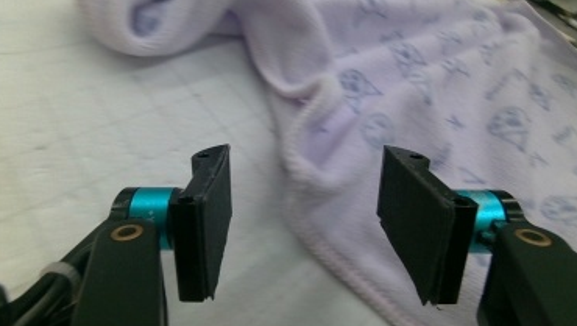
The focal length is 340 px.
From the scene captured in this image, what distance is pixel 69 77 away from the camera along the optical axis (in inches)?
5.70

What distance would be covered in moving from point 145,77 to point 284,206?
0.092 m

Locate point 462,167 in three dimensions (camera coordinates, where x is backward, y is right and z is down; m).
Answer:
(-0.150, 0.075, 0.002)

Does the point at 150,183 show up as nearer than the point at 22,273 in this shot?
No

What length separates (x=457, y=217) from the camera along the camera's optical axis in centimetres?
7.0

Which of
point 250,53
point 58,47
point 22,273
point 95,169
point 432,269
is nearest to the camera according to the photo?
point 432,269

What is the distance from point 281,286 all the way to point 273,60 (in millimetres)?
102

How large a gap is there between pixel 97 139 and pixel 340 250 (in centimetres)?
10.4

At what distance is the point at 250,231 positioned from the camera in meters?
0.125

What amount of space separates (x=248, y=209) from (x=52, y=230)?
0.066 m

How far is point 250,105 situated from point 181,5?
60mm

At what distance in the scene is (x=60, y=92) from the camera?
0.138m

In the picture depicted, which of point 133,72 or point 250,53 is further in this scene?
point 250,53

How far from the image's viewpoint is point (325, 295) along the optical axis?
11.9 cm

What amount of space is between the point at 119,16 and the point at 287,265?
0.133m

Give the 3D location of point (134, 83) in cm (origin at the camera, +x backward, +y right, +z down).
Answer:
(-15.4, -7.2, -3.7)

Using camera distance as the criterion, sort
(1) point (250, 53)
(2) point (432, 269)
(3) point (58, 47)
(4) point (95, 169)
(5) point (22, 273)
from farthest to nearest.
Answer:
(1) point (250, 53) > (3) point (58, 47) > (4) point (95, 169) > (5) point (22, 273) > (2) point (432, 269)

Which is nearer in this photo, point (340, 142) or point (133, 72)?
point (340, 142)

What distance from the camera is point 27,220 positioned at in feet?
0.343

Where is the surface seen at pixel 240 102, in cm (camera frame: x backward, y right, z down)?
(-16.6, -2.4, -3.0)

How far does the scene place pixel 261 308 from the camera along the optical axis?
0.361 feet

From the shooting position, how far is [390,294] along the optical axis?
12.6 cm

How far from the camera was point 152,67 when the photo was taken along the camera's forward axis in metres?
0.163
